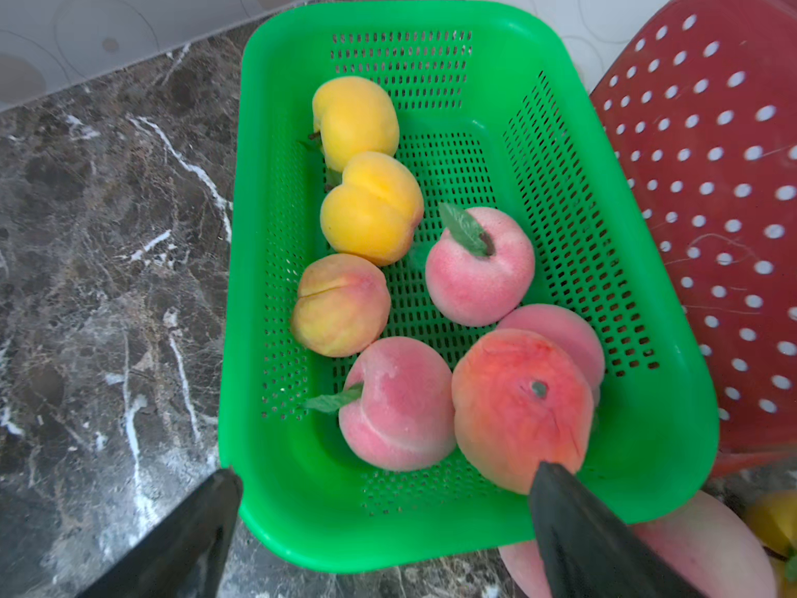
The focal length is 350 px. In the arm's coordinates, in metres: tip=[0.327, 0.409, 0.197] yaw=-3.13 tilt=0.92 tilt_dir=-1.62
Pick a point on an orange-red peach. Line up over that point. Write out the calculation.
Orange-red peach: at (519, 406)
Going straight down, the gripper lands at: (373, 473)
Offset right in the image ≈ 0.063 m
Offset up in the image ≈ 0.026 m
Image right, in the arm's axes = (cos(yaw), sin(yaw)) = (cos(-3.13), sin(-3.13)) = (-1.000, -0.012)
Image up, in the arm's axes = (-sin(yaw), cos(yaw)) = (0.012, -1.000)
Move = offset right · image right + offset up · image up = 0.063 · (-1.000, -0.012) + 0.026 · (0.012, -1.000) = (-0.063, -0.027) m
New position = tip + move = (0.327, 0.409) + (-0.063, -0.027) = (0.264, 0.382) m
Distance to move = √((-0.063)² + (-0.027)²) = 0.069 m
Already lined up (within 0.02 m)? 0.069 ≥ 0.02, so no
